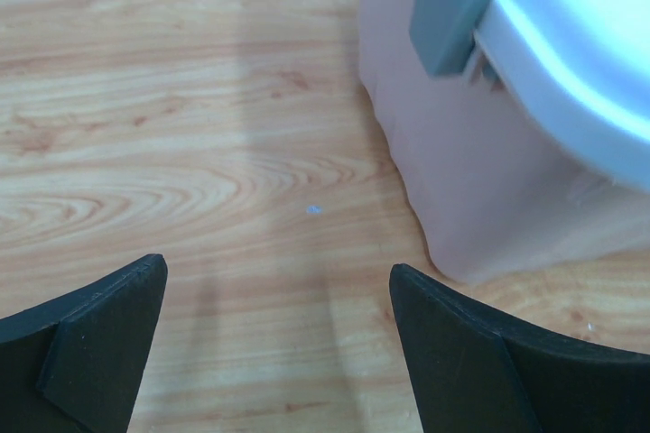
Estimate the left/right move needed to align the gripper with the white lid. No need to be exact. 6 centimetres to the right
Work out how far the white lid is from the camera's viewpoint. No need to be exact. 8 centimetres
